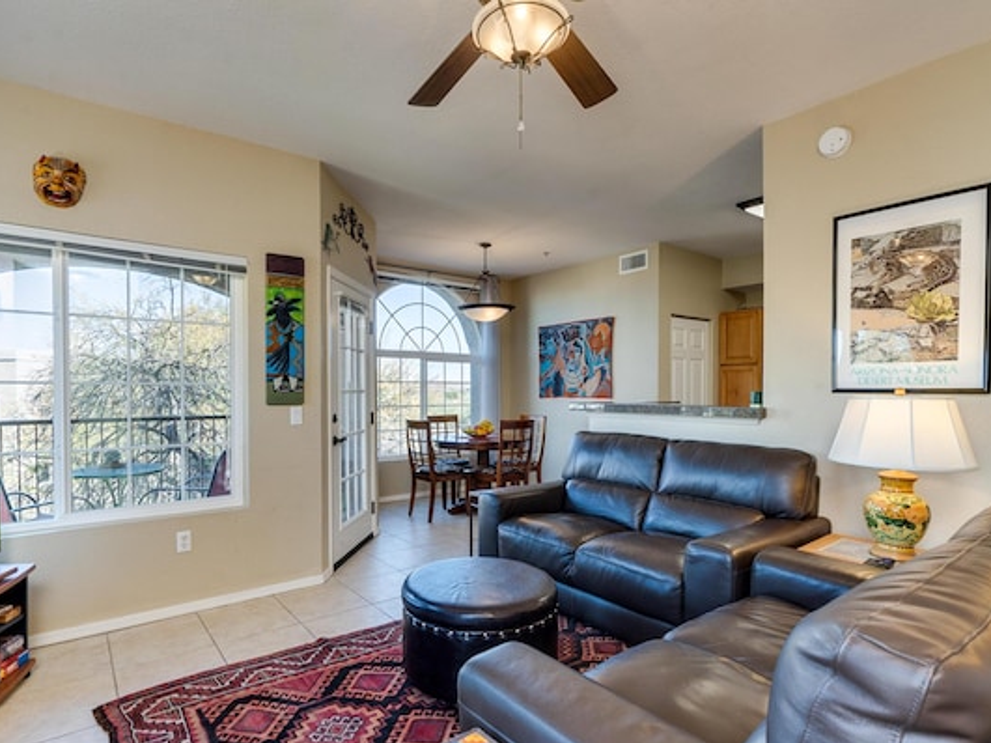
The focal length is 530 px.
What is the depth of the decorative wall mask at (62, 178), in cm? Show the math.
Edges: (32, 181), (87, 181)
Real size: about 26.8 cm
Apparent size = 87 - 32 = 55 px
Distance from the camera = focal length * real size / apparent size = 530 * 26.8 / 55 = 258.3 cm
